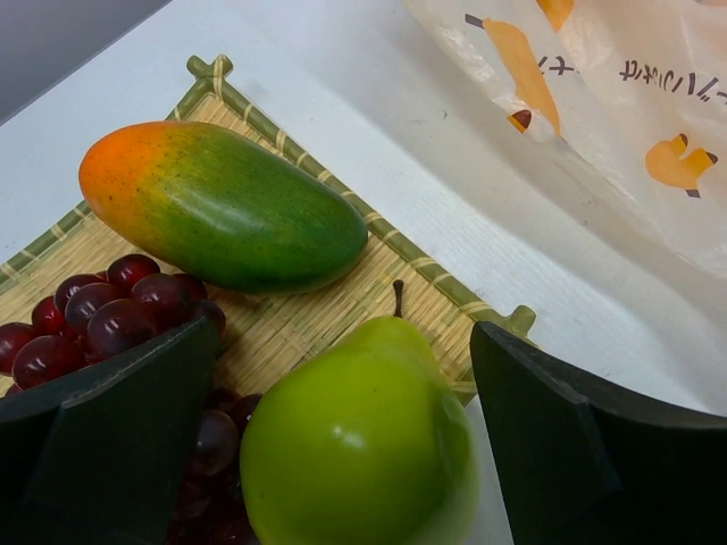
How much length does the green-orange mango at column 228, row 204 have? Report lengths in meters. 0.110 meters
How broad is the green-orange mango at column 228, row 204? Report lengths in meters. 0.058 meters
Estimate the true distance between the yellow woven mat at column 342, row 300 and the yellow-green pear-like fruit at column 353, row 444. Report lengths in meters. 0.114 meters
